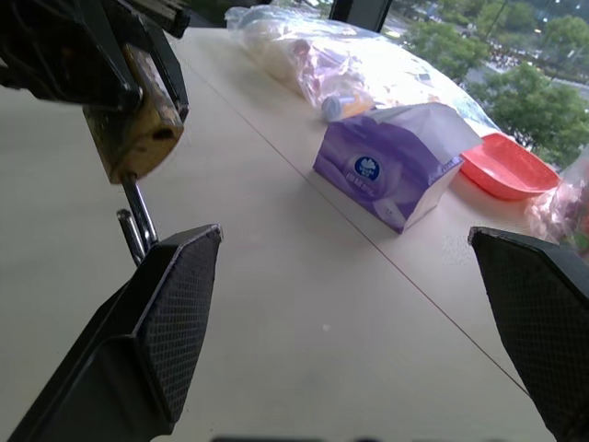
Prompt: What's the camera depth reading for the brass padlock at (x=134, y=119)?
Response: 9.9 cm

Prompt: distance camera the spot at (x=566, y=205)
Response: 35.6 cm

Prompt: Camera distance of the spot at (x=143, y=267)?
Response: 7.0 cm

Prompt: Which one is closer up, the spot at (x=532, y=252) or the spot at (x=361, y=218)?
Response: the spot at (x=532, y=252)

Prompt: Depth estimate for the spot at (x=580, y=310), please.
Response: 6.1 cm

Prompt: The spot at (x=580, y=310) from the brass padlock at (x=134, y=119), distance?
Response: 10.8 cm

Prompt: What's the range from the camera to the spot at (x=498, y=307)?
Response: 8.6 cm

